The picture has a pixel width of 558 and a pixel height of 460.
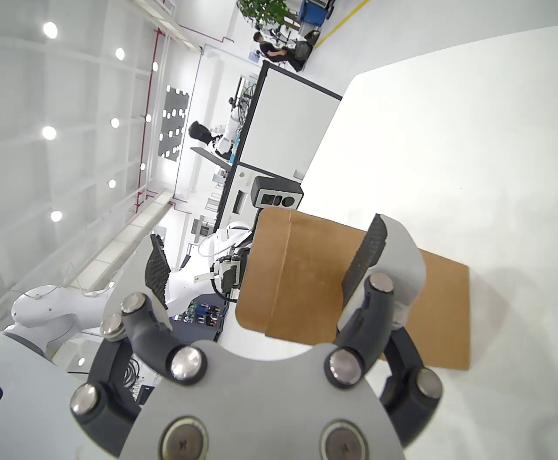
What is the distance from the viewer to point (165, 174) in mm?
6237

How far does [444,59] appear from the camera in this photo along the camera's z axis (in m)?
0.244

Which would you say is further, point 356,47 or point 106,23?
point 106,23

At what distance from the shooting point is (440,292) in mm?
144

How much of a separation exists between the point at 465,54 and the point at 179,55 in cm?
710.8

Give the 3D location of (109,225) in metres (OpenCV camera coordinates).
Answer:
(-4.393, 0.125, 5.415)

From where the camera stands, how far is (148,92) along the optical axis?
5.452m

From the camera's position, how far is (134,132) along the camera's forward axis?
5417 millimetres

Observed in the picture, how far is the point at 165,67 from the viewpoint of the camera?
5.355m

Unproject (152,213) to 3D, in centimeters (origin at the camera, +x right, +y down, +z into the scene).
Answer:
(-366.2, -22.6, 621.0)

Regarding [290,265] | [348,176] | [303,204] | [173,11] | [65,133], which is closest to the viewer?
[290,265]

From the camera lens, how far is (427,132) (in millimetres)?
247

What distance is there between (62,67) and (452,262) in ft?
17.355

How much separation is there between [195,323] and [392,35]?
509.1 cm

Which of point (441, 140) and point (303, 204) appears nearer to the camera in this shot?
point (441, 140)

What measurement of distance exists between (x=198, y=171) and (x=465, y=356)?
6.731 m

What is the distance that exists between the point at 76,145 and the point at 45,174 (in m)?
0.842

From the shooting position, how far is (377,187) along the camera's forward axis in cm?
31.0

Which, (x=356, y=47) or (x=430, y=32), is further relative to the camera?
(x=356, y=47)

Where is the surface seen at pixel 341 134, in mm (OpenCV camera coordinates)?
(156, -202, 481)

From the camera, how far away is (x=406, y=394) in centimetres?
6.2

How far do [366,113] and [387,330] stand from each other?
0.440 meters

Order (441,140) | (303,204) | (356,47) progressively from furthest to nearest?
(356,47), (303,204), (441,140)
